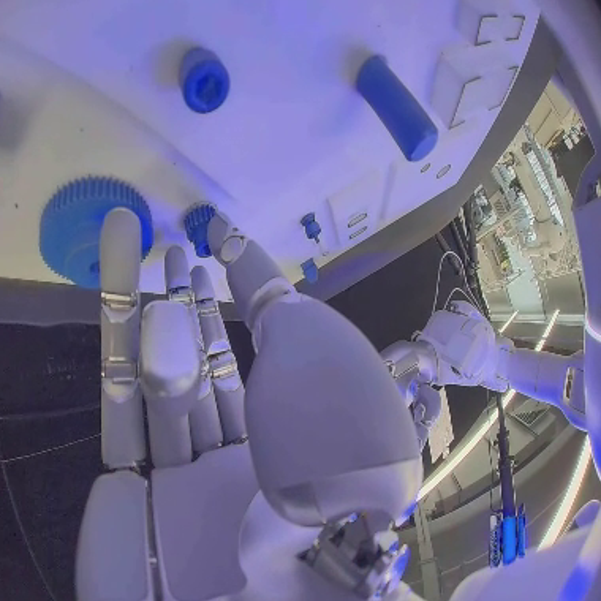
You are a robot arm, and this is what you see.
the blue gear @ 86,225 camera depth ... 2.4 in
point 356,108–the blue gear @ 86,225 distance ... 5.4 in
estimated depth of point 402,241 ... 19.5 in
lens-to-point 133,136 distance ... 2.3 in
point 83,275 depth estimate ... 3.0 in
point 86,236 vs point 301,174 closest ... point 86,236
